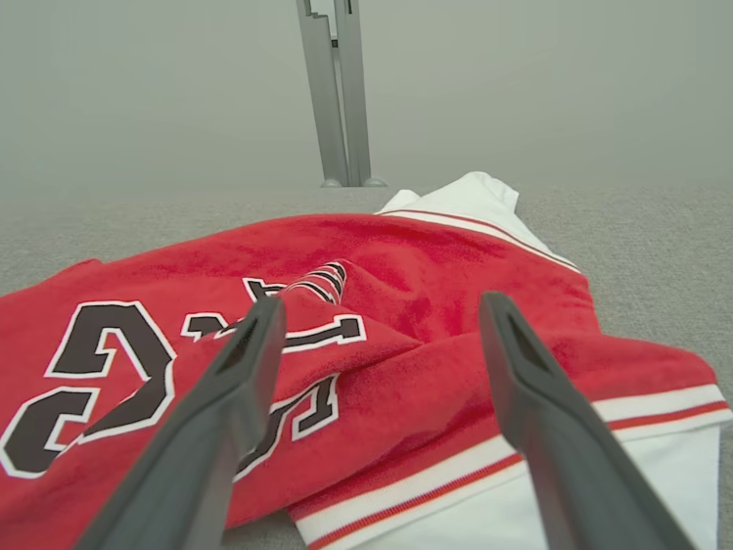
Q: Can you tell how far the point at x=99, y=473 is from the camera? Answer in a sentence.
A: The estimated depth of the point at x=99, y=473 from the camera is 0.173 m.
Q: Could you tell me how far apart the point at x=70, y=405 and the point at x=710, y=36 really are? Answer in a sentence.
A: The distance separating the point at x=70, y=405 and the point at x=710, y=36 is roughly 0.729 m.
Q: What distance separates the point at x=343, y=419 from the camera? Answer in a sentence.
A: The camera is separated from the point at x=343, y=419 by 0.182 m.
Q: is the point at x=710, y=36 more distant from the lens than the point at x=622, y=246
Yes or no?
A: yes
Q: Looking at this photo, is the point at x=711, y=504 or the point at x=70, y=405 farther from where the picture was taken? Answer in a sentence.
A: For the point at x=711, y=504 versus the point at x=70, y=405, the deeper object is the point at x=70, y=405.
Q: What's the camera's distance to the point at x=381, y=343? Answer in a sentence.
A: By my estimate, the point at x=381, y=343 is 0.183 m from the camera.
